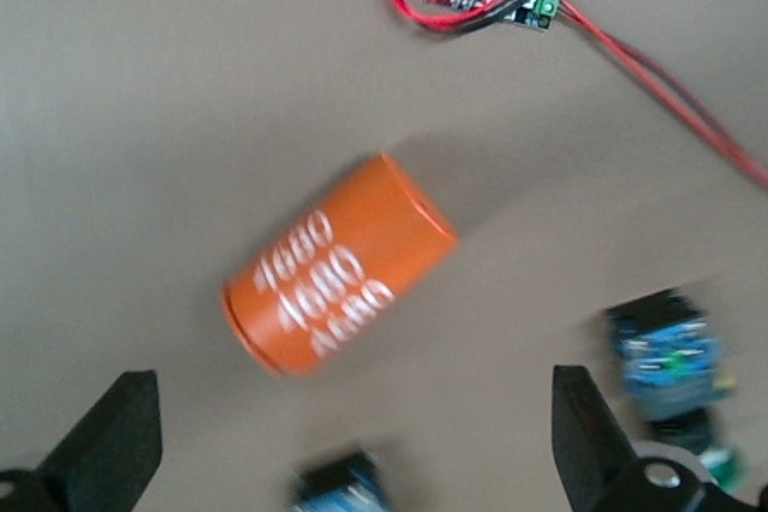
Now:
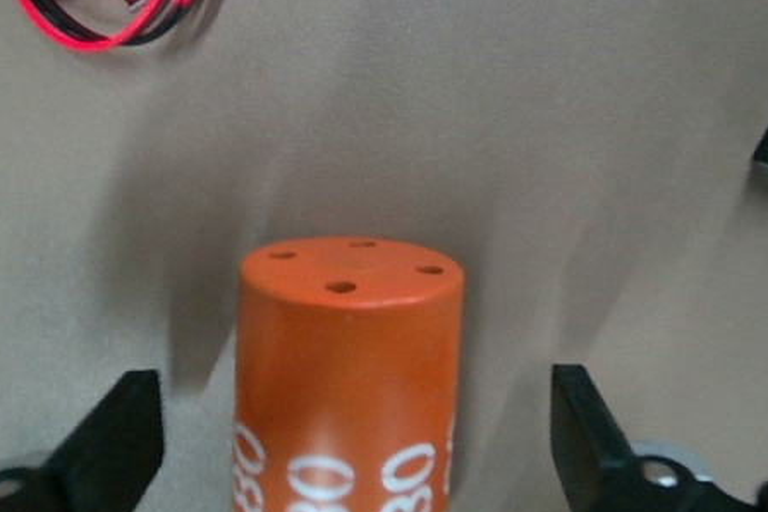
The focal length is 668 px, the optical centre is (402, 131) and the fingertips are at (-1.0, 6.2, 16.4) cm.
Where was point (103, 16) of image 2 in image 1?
out of view
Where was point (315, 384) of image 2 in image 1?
[376, 223]
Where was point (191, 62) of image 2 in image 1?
[426, 47]
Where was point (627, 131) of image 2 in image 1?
[565, 249]
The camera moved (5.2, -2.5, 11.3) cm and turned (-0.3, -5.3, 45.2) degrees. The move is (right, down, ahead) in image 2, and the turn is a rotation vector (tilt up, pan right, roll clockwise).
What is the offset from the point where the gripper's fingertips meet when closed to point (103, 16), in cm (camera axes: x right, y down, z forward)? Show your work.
Same point in image 1: out of view, so can't triangulate
Depth ≈ 14.5 cm
Right of the camera = (x - centre x) * depth / focal length = (103 - 402) * 14.5 / 668 = -6.5 cm
Down from the camera = (y - centre y) * depth / focal length = (16 - 131) * 14.5 / 668 = -2.5 cm
Offset = (right, down, depth) - fingertips = (-6.5, -2.5, 14.5) - (-1.0, 6.2, 16.4) = (-5.5, -8.7, -1.9) cm
Between the fingers? no
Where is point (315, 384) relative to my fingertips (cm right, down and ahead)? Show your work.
Same point in image 1: (376, 223)
Lens distortion: small
Corrected for the turn = (376, 223) rotated by (0.3, 5.3, -45.2) degrees = (504, 188)
Parallax in y = 188 - 384 = -196 px
Pixels from centre = 188 - 131 = 57 px
Depth = (focal length * move down - pixels from centre * move ahead) / parallax = (668 * (-2.5) - 57 * 11.3) / (-196) = (-1670 - 644.1) / (-196) = -2314.1 / (-196) = 11.8 cm
Right of the camera = (x - centre x) * depth / focal length = (315 - 402) * 11.8 / 668 = -1.5 cm
Down from the camera = (y - centre y) * depth / focal length = (384 - 131) * 11.8 / 668 = 4.5 cm
Offset = (right, down, depth) - fingertips = (-1.5, 4.5, 11.8) - (-1.0, 6.2, 16.4) = (-0.5, -1.7, -4.6) cm
Between the fingers? no
